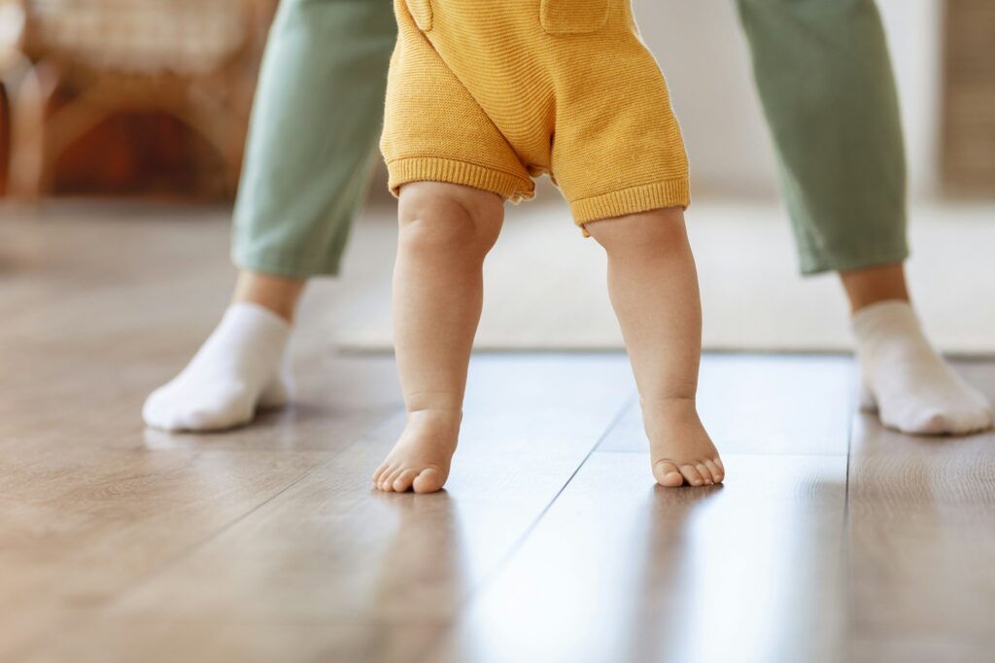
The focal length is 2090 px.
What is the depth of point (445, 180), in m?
1.518
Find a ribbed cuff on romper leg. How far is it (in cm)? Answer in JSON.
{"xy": [459, 176], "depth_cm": 151.7}
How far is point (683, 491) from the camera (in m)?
1.501
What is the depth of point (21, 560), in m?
1.349
